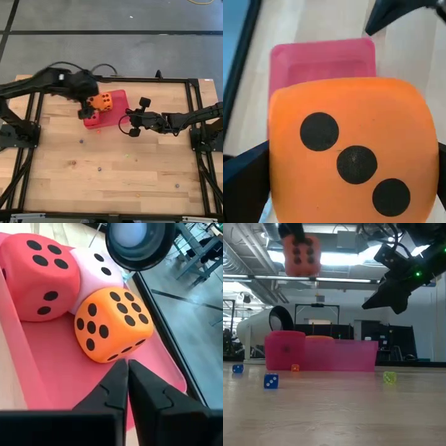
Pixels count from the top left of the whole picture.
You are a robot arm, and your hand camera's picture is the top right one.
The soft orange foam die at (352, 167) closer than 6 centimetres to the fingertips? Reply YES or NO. YES
